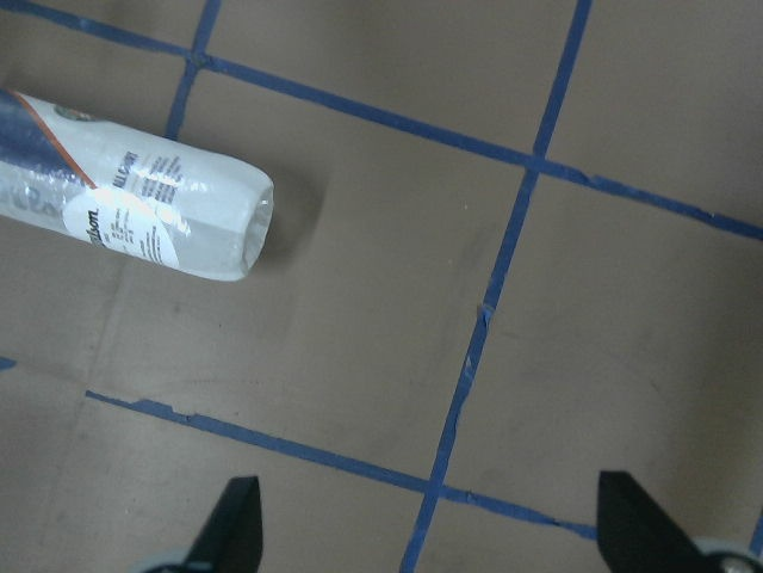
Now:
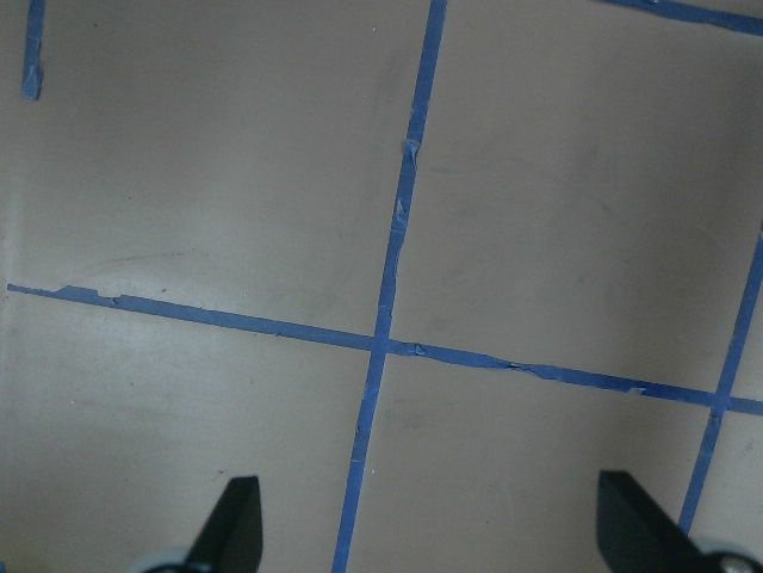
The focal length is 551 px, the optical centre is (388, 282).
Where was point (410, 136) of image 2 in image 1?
[486, 302]
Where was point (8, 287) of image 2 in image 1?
[87, 393]
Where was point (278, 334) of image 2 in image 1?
[338, 468]
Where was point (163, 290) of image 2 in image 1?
[236, 414]
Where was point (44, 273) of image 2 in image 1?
[125, 385]
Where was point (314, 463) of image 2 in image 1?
out of view
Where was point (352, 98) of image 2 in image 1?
[438, 262]
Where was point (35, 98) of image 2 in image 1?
hidden
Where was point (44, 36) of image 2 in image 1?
hidden
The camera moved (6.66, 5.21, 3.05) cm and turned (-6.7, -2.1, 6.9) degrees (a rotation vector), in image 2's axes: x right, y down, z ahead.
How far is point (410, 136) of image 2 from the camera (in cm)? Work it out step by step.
In image 1: (486, 302)
Lens distortion: small
Corrected for the turn = (486, 302) rotated by (6.7, 2.1, -6.9) degrees = (505, 224)
Disparity in x = 505 − 410 = 95 px
Pixels from centre = 505 − 388 = 117 px
Depth = (focal length × move right − pixels from centre × move ahead) / disparity = (551 × 6.66 − 117 × 3.05) / 95 = (3669.66 − 356.85) / 95 = 3312.81 / 95 = 34.9 cm
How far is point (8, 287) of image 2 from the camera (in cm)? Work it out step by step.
In image 1: (87, 393)
Lens distortion: small
Corrected for the turn = (87, 393) rotated by (6.7, 2.1, -6.9) degrees = (129, 359)
Disparity in x = 129 − 8 = 121 px
Pixels from centre = 129 − 388 = -259 px
Depth = (focal length × move right − pixels from centre × move ahead) / disparity = (551 × 6.66 − (-259) × 3.05) / 121 = (3669.66 − (-789.95)) / 121 = 4459.61 / 121 = 36.9 cm
